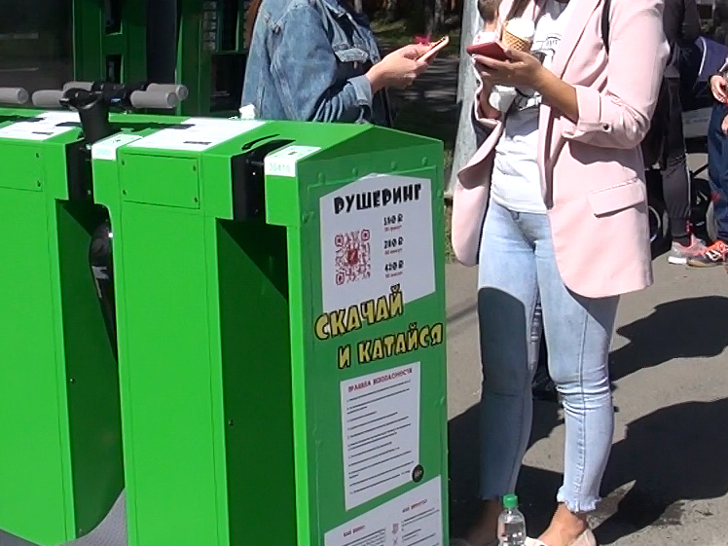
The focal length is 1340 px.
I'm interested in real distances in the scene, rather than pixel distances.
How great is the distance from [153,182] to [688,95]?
4768 millimetres

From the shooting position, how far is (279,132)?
3.17 m

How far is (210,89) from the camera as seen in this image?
24.7 feet

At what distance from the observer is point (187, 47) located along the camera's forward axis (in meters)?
7.23

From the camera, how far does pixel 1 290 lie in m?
3.74

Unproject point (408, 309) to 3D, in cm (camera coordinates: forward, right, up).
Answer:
(333, 11, -9)

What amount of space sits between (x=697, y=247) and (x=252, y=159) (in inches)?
216

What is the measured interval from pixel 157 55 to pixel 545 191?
4.17m

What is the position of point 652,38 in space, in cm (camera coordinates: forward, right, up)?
(356, 76, 62)

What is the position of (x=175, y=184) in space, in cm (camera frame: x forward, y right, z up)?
(318, -45, 21)

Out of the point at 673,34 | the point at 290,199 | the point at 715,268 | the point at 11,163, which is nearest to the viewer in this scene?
the point at 290,199

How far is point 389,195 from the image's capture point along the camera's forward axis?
321 centimetres

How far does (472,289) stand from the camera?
24.8ft

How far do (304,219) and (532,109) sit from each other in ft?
3.43

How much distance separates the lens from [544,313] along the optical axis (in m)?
3.78

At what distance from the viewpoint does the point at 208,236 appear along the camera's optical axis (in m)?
3.12

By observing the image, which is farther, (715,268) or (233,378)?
(715,268)

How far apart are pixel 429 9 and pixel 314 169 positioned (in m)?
30.1

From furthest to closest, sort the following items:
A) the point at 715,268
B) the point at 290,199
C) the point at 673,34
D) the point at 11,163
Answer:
the point at 715,268, the point at 673,34, the point at 11,163, the point at 290,199

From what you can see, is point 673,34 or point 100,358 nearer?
point 100,358

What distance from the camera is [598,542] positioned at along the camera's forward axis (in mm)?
4176

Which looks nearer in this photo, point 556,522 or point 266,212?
point 266,212

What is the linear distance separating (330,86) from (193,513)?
122 centimetres
